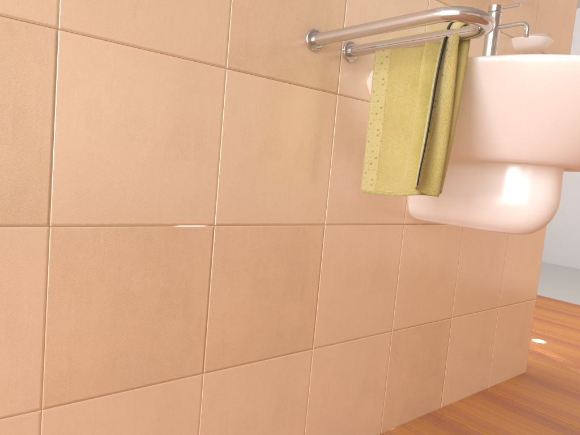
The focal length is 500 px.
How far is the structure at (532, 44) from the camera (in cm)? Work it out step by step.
Opposite edges: (514, 48), (553, 39)
Real size ≈ 11.4 cm
Size in the image = sqrt((553 - 514)^2 + (48 - 39)^2) = 40 px
Depth = focal length * real size / size in the image = 500 * 11.4 / 40 = 142.5 cm
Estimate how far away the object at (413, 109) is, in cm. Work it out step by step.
Opposite edges: (427, 42), (401, 196)
Real size ≈ 28.4 cm
Size in the image = sqrt((427 - 401)^2 + (196 - 42)^2) = 156 px
Depth = focal length * real size / size in the image = 500 * 28.4 / 156 = 91.0 cm
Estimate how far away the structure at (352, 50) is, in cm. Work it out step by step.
Opposite edges: (310, 49), (492, 17)
Real size ≈ 32.1 cm
Size in the image = sqrt((492 - 310)^2 + (49 - 17)^2) = 185 px
Depth = focal length * real size / size in the image = 500 * 32.1 / 185 = 86.8 cm
